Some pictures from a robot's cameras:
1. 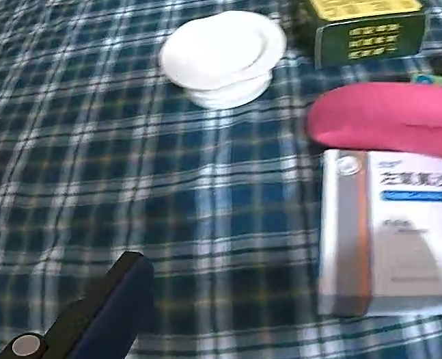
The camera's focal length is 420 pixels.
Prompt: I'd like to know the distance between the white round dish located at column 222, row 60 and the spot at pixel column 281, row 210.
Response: Just about 87 mm.

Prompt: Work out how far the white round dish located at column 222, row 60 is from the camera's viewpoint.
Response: The camera is 213 mm from the white round dish located at column 222, row 60.

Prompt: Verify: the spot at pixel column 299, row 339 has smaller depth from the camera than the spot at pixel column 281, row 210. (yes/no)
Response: Yes.

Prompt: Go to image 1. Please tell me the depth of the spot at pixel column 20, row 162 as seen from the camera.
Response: About 221 mm.

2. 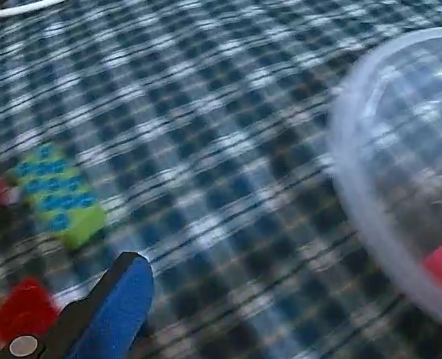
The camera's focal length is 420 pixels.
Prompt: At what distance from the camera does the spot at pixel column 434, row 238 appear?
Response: Maybe 187 mm.

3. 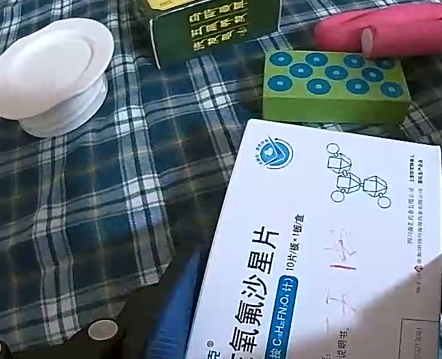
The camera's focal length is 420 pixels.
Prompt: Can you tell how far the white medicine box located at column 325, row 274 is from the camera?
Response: The depth is 105 mm.

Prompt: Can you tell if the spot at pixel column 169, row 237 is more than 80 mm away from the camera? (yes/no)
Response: Yes.

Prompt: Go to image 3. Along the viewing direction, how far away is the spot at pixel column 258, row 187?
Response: Depth: 121 mm.

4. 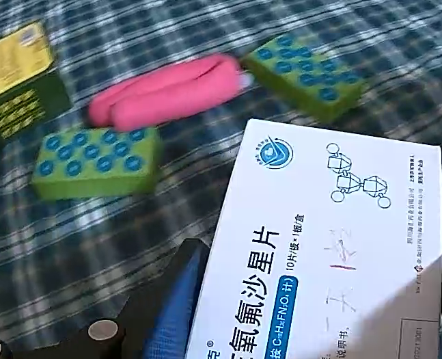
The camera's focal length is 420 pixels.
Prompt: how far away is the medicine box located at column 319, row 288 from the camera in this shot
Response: The medicine box located at column 319, row 288 sits about 103 mm away.

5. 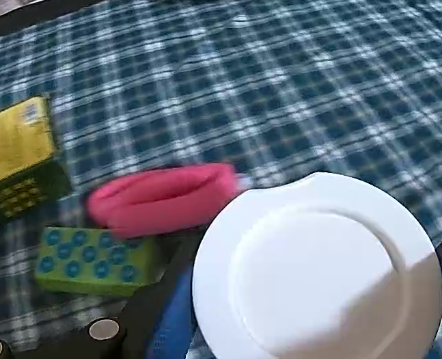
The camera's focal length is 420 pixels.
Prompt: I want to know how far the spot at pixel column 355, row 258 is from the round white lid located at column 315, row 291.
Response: Around 14 mm, point to point.

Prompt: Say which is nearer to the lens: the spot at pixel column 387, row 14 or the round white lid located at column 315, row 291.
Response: The round white lid located at column 315, row 291, by the look of it.

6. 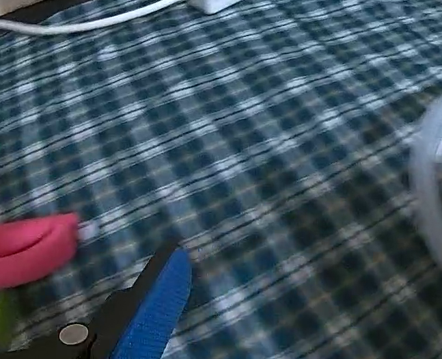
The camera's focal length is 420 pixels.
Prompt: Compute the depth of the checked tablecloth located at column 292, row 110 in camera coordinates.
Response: Somewhere near 283 mm.

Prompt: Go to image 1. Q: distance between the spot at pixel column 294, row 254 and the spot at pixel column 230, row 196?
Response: About 39 mm, straight-line.

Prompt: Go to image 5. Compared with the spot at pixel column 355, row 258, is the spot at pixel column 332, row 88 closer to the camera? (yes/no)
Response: No.

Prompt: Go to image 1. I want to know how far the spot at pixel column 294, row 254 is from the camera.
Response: The spot at pixel column 294, row 254 sits about 164 mm away.

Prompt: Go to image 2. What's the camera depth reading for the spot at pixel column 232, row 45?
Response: 289 mm or so.

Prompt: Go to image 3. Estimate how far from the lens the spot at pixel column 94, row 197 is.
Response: The depth is 159 mm.

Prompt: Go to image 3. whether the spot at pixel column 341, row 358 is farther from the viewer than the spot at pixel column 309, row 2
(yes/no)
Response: No.

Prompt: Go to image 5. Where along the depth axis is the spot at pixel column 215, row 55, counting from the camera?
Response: The depth is 313 mm.

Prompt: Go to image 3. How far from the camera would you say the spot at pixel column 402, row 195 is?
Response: Roughly 113 mm from the viewpoint.

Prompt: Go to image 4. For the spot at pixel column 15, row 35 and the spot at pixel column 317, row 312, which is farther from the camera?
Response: The farther one is the spot at pixel column 15, row 35.

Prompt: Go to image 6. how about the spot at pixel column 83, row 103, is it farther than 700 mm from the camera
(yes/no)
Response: No.

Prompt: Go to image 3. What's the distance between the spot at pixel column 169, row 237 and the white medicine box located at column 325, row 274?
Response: 61 mm or so.

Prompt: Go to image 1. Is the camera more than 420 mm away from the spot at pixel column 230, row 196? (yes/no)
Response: No.

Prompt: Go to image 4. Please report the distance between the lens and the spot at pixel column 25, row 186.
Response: The spot at pixel column 25, row 186 sits about 206 mm away.

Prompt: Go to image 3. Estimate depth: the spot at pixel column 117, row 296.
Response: 135 mm or so.

